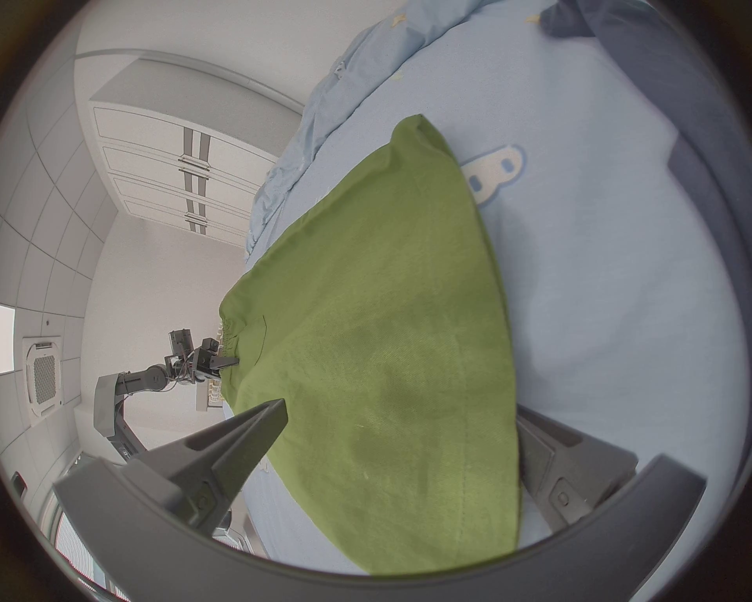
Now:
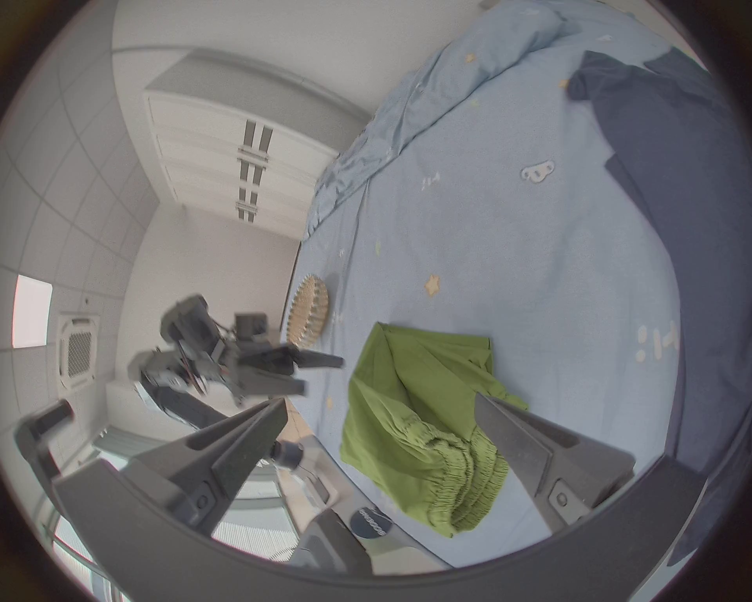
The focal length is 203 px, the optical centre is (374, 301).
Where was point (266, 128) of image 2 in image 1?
[203, 136]
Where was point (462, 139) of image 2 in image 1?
[368, 129]
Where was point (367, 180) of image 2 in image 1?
[286, 194]
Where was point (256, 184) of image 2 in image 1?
[202, 194]
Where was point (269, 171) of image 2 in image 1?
[212, 181]
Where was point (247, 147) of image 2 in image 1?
[187, 156]
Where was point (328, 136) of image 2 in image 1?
[270, 141]
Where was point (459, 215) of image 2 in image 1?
hidden
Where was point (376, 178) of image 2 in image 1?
[292, 192]
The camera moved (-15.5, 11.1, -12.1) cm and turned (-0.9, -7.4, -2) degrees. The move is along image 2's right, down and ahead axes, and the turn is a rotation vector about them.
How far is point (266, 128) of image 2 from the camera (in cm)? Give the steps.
Same point in image 1: (203, 136)
Lens distortion: too large to triangulate
Depth ≈ 94.5 cm
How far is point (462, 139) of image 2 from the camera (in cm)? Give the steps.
Same point in image 1: (368, 129)
Lens distortion: too large to triangulate
Depth ≈ 33.2 cm
